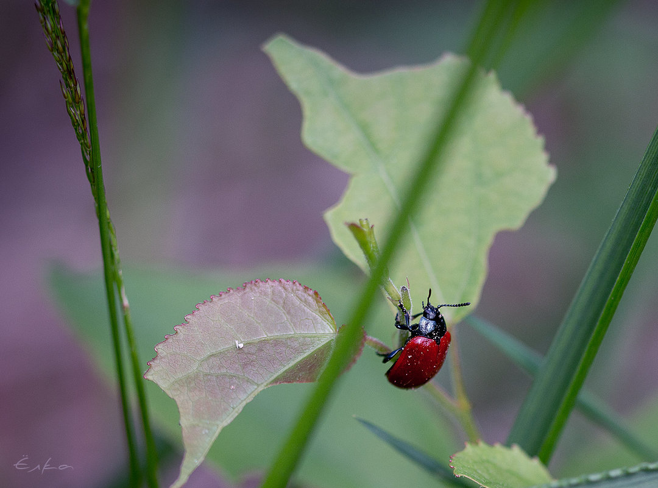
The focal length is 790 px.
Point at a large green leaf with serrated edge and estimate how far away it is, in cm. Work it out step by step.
Location: (396, 144)
Opposite edges: (276, 38), (498, 231)
Apparent size = √((498 − 276)² + (231 − 38)²) = 294 px
True size ≈ 3.3 cm
Depth = focal length × true size / apparent size = 790 × 3.3 / 294 = 8.9 cm
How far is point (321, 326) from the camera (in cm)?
7.0
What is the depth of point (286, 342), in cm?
6.9
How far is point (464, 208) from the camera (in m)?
0.09
